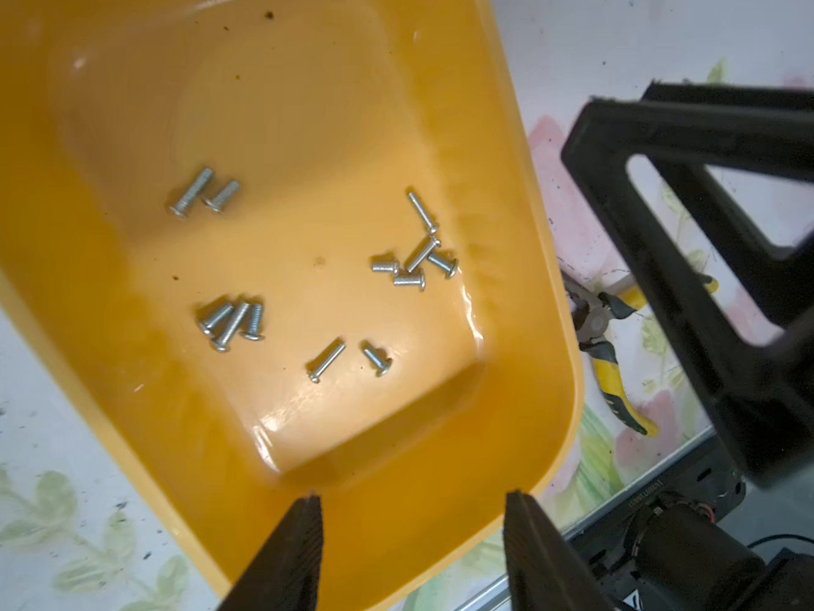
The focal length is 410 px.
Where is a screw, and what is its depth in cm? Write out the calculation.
Location: (185, 200)
Endpoints: (175, 214), (212, 172)
Size in pixels = √((212 − 175)² + (214 − 172)²) = 56 px
Actual size ≈ 2.2 cm
Distance from the camera = focal length × actual size ÷ size in pixels = 410 × 2.2 ÷ 56 = 16.1 cm
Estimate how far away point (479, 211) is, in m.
0.193
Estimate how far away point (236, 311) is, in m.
0.187
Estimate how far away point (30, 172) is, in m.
0.136
